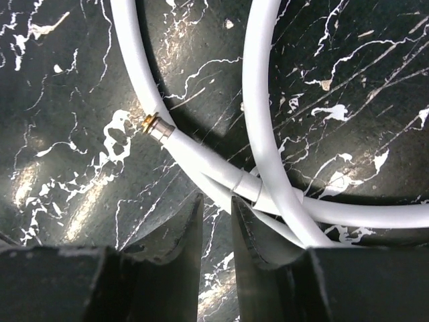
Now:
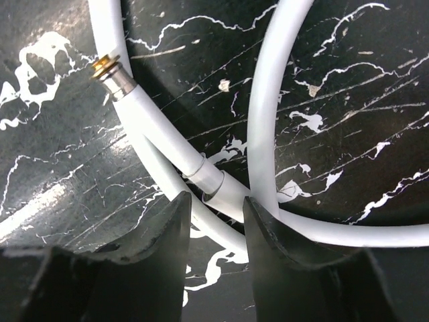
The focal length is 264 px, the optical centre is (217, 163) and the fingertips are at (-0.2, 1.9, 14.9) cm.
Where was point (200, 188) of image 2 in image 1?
[247, 198]
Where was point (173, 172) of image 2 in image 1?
[224, 189]
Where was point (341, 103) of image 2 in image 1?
[359, 87]
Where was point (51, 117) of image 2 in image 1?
[131, 167]
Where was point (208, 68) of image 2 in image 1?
[227, 98]
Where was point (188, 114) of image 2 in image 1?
[223, 138]
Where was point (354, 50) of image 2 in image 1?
[353, 36]
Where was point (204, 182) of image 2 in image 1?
[247, 193]
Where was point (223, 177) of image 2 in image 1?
[261, 184]
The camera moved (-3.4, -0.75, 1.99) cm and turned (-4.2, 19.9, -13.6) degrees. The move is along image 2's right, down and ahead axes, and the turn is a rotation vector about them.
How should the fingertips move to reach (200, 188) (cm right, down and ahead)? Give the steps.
In image 1: (247, 198)
Lens distortion: small
Without the rotation = (247, 198) rotated by (4.2, -19.9, 13.6) degrees = (148, 174)
Disparity in x = 148 - 200 = -52 px
Pixels from centre = 148 - 217 = -69 px
Depth = (focal length * move right - pixels from centre * move ahead) / disparity = (264 * (-3.4) - (-69) * 1.99) / (-52) = (-897.6 - (-137.31)) / (-52) = -760.29 / (-52) = 14.6 cm
Right of the camera = (x - centre x) * depth / focal length = (200 - 217) * 14.6 / 264 = -0.9 cm
Down from the camera = (y - centre y) * depth / focal length = (188 - 163) * 14.6 / 264 = 1.4 cm
Offset = (right, down, depth) - fingertips = (-0.9, 1.4, 14.6) - (-0.2, 1.9, 14.9) = (-0.7, -0.5, -0.3) cm
Between the fingers? yes
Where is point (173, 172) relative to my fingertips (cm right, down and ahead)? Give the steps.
In image 1: (224, 189)
Lens distortion: small
Without the rotation = (224, 189) rotated by (4.2, -19.9, 13.6) degrees = (126, 160)
Disparity in x = 126 - 173 = -47 px
Pixels from centre = 126 - 217 = -91 px
Depth = (focal length * move right - pixels from centre * move ahead) / disparity = (264 * (-3.4) - (-91) * 1.99) / (-47) = (-897.6 - (-181.09)) / (-47) = -716.51 / (-47) = 15.2 cm
Right of the camera = (x - centre x) * depth / focal length = (173 - 217) * 15.2 / 264 = -2.5 cm
Down from the camera = (y - centre y) * depth / focal length = (172 - 163) * 15.2 / 264 = 0.5 cm
Offset = (right, down, depth) - fingertips = (-2.5, 0.5, 15.2) - (-0.2, 1.9, 14.9) = (-2.3, -1.4, 0.3) cm
Between the fingers? maybe
